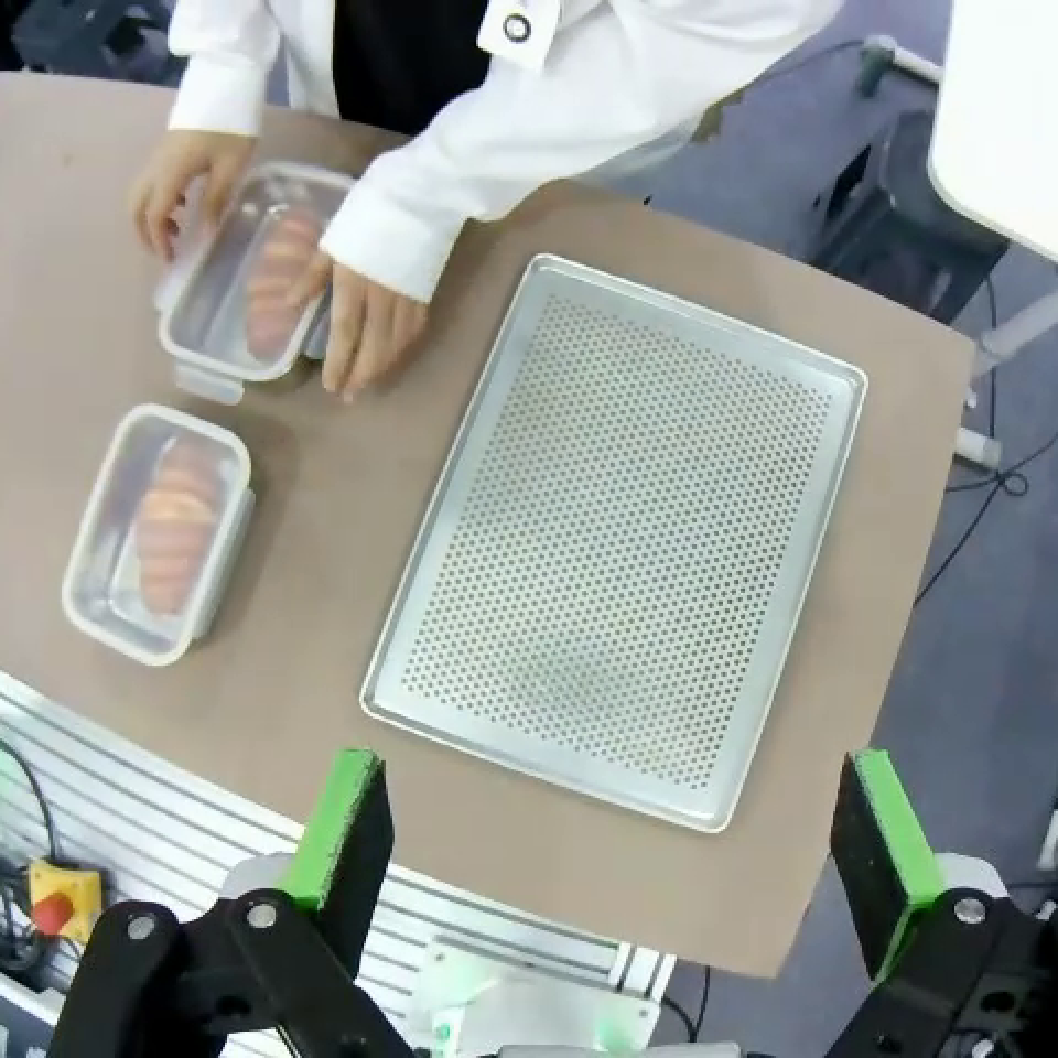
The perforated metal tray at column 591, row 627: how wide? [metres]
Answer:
0.309 m.
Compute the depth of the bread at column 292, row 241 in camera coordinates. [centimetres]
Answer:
61.7 cm.
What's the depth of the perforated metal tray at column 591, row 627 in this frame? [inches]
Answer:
24.6 in.
